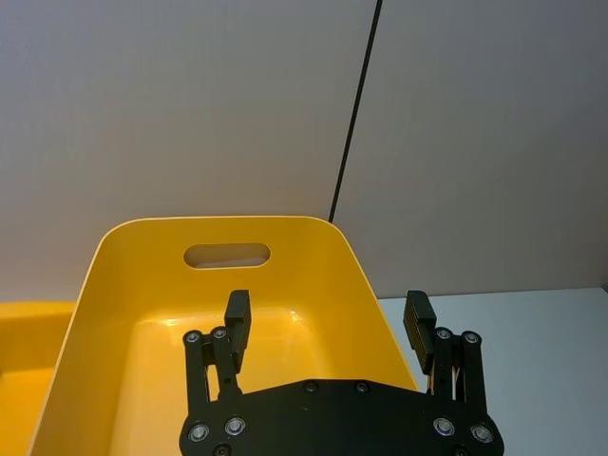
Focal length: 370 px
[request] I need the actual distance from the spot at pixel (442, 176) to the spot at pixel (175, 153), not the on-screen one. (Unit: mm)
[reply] 236 millimetres.
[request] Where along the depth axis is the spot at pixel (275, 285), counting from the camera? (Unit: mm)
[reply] 390 millimetres.
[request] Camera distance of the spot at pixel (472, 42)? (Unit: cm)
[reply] 27.4 centimetres.
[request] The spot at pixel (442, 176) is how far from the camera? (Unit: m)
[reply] 0.348 metres.
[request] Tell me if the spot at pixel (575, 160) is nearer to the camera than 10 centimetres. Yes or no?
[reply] No.
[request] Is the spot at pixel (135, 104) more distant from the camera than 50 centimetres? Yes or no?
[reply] No.
